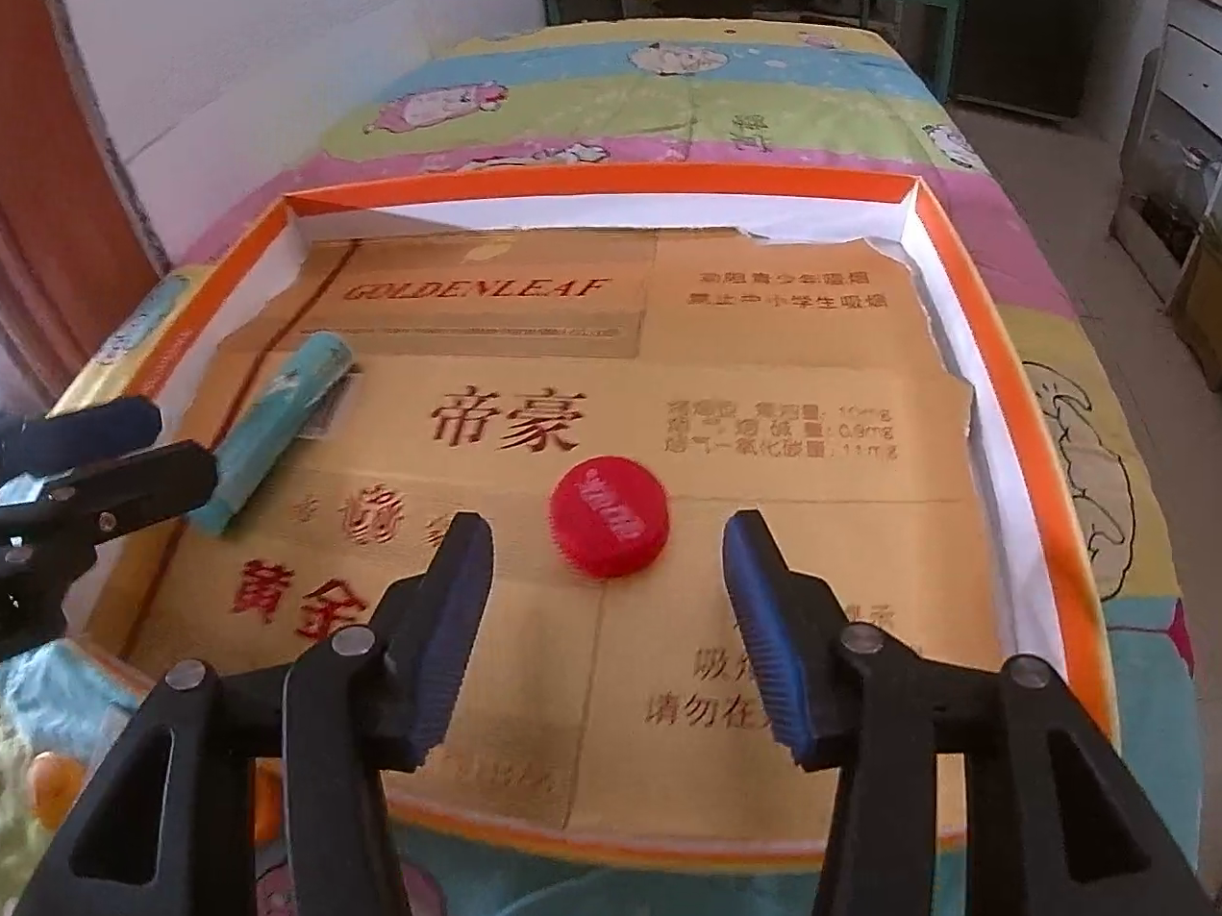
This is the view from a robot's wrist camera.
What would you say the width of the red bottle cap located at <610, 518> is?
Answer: 2.9 cm
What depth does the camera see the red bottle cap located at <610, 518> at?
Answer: 13.8 cm
